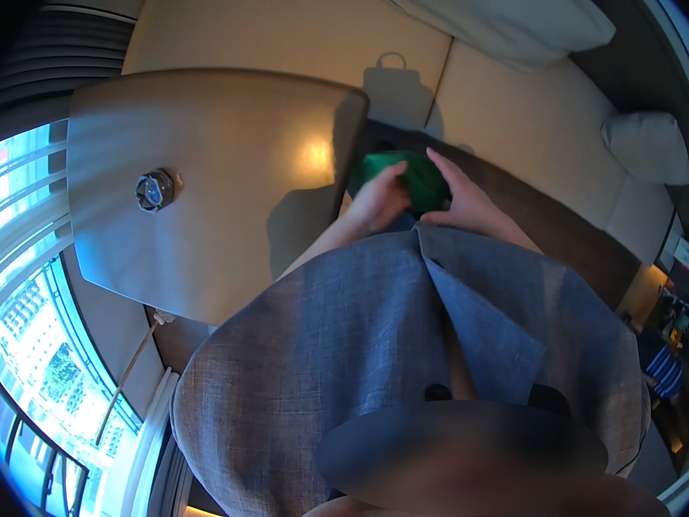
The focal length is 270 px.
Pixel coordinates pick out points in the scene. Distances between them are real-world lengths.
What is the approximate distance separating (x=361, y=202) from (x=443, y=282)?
0.211 meters

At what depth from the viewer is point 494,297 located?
6.92 inches

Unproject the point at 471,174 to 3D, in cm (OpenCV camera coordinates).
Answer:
(62.3, -42.0, 115.6)

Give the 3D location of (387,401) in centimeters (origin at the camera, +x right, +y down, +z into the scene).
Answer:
(2.3, 8.0, 13.1)

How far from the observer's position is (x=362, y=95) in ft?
1.268

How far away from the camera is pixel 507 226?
12.78 inches

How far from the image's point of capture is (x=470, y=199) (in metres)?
0.336

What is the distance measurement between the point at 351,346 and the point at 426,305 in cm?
6.1

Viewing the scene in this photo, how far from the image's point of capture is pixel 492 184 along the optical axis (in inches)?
45.93

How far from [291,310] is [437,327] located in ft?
0.381

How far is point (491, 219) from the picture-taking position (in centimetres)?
33.0

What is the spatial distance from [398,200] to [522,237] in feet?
0.640

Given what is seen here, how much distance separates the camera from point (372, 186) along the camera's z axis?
1.153ft

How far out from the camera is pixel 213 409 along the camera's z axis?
146 mm

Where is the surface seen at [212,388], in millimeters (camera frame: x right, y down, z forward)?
(-95, 91, 156)

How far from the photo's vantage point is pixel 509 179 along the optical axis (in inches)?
45.58
